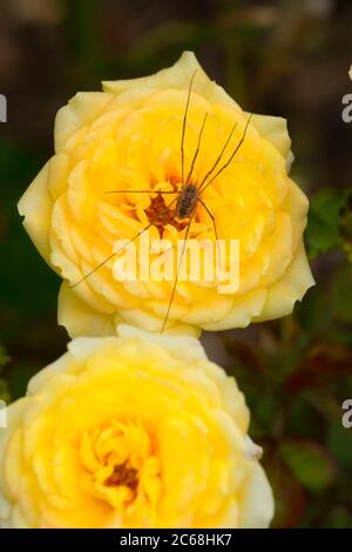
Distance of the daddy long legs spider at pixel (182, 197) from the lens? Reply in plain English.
In camera coordinates, the daddy long legs spider at pixel (182, 197) has a depth of 30.5 centimeters.
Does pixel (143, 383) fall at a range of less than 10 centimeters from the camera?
nope
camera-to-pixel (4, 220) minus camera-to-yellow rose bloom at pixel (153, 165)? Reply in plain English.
The depth gap between the yellow rose bloom at pixel (153, 165) and the farther pixel (4, 220) is 10.4 centimeters.
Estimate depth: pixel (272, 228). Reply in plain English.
The picture puts pixel (272, 228) at a depth of 30.2 centimeters.
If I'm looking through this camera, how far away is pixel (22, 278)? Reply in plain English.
The camera sees pixel (22, 278) at a depth of 40.8 centimeters.
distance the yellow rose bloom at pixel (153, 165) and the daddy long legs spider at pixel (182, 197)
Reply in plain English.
Measured in 3D, the distance from the yellow rose bloom at pixel (153, 165) to the daddy long legs spider at pixel (182, 197) is 0.9 centimeters.
